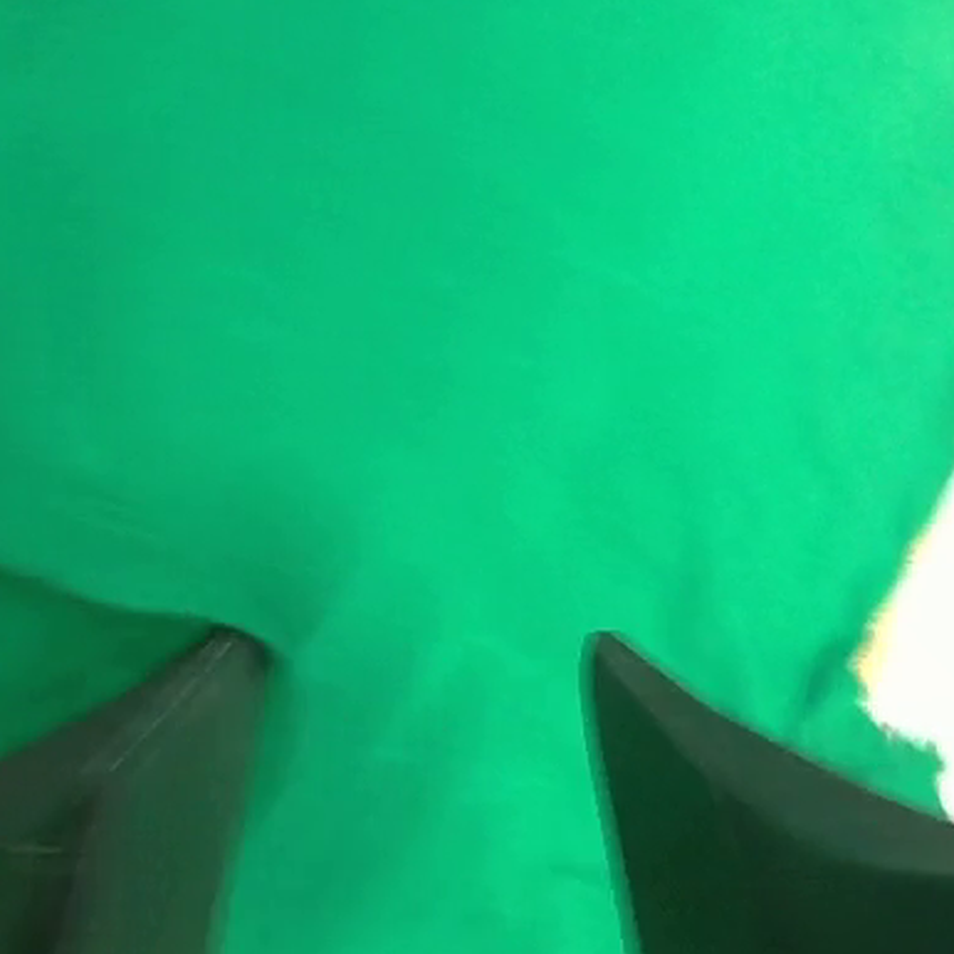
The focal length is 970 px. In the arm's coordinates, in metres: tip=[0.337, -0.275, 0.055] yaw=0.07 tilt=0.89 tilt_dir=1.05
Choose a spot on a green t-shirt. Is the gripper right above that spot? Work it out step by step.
Green t-shirt: pixel (423, 307)
Spot straight below the gripper: (304, 602)
Gap right in the image ≈ 0.026 m
Gap up in the image ≈ 0.054 m
Image right, in the arm's axes = (cos(yaw), sin(yaw)) = (cos(0.07), sin(0.07)) = (0.998, 0.070)
Image up, in the arm's axes = (-sin(yaw), cos(yaw)) = (-0.070, 0.998)
Move = gap right × image right + gap up × image up = 0.026 × (0.998, 0.070) + 0.054 × (-0.070, 0.998) = (0.022, 0.056) m
New position = tip + move = (0.337, -0.275) + (0.022, 0.056) = (0.359, -0.219) m
Distance to move = √(0.022² + 0.056²) = 0.060 m
Lined up (within 0.02 m)? 0.060 ≥ 0.02, so no
